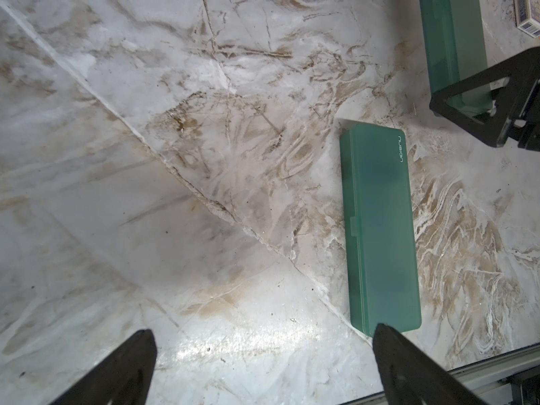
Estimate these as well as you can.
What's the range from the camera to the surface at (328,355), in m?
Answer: The depth is 0.216 metres.
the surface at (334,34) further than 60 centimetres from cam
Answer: no
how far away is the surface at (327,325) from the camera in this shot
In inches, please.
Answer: Looks like 8.6 inches.
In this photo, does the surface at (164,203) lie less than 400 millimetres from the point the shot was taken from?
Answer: yes
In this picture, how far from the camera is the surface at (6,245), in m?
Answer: Close to 0.144 metres.
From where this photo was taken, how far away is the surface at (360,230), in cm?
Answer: The depth is 21.5 centimetres.
